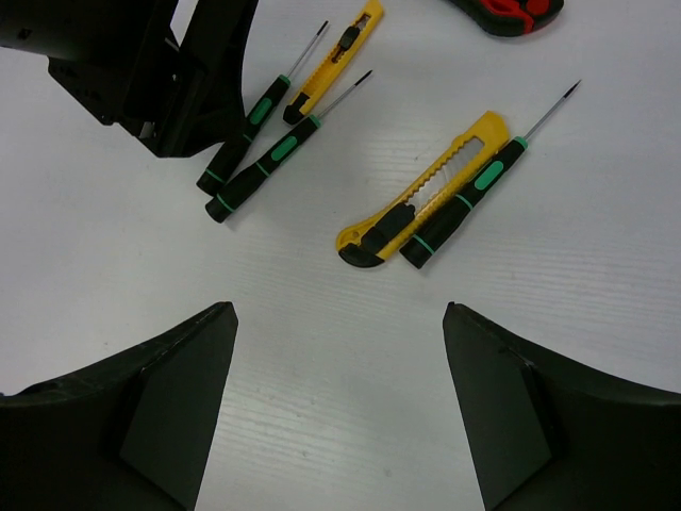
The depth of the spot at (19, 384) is 33.3cm.
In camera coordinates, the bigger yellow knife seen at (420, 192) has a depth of 26.0cm.
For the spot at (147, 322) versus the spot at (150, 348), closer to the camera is the spot at (150, 348).
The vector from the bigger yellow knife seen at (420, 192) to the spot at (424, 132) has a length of 3.9cm.
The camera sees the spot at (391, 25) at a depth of 27.9cm.
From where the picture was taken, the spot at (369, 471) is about 25.3cm away.
